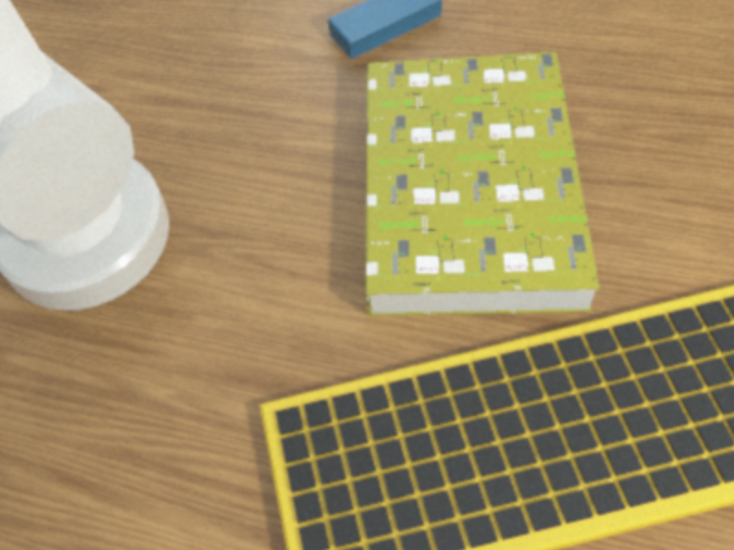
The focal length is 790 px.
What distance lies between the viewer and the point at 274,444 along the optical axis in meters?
0.504

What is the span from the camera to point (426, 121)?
24.31 inches

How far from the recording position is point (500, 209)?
22.39 inches

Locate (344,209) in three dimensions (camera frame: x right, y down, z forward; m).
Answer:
(-0.018, -0.051, 0.616)

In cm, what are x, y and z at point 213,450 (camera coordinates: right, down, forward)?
(-10.1, 11.6, 51.9)

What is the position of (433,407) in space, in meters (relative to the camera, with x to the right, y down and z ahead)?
(0.042, 0.084, 0.508)

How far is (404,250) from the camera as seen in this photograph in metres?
0.556

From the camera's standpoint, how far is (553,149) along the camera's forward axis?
0.595 metres

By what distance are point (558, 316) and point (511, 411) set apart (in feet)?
0.289

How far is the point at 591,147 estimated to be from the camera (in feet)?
2.075

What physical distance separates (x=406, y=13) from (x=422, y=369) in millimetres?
343

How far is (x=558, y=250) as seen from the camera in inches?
21.57

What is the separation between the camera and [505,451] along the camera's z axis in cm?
49.2

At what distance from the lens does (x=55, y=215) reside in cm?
50.0
